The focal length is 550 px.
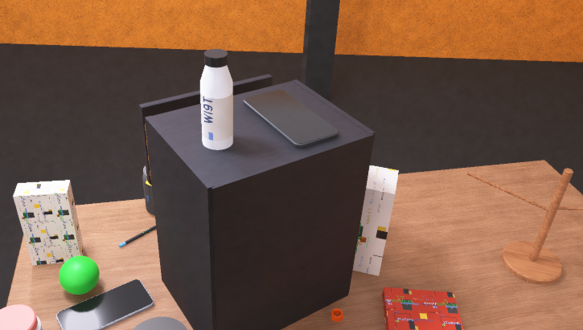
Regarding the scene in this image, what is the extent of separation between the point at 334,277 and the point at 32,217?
21.11 inches

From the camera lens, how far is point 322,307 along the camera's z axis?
0.972 m

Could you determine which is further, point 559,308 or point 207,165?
point 559,308

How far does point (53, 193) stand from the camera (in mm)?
940

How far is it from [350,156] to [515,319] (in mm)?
456

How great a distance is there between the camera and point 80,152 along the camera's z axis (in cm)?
259.9

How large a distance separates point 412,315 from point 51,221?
25.63 inches

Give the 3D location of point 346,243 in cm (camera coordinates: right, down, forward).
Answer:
(9.1, 13.0, 91.5)

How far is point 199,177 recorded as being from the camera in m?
0.698

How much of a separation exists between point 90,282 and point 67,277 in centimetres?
3.9

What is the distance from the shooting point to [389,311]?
0.953 meters

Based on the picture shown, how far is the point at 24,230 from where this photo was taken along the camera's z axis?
3.187 ft

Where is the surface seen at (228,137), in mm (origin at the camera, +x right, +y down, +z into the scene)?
(-86, -37, 752)

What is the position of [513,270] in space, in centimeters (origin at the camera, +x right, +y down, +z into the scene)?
(42.7, 20.3, 106.7)

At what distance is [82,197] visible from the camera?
232.1 centimetres

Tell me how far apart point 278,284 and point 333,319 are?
15.2cm

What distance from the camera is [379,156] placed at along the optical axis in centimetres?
271.0

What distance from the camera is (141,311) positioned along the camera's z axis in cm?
94.2

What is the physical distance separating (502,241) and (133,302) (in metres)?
0.743
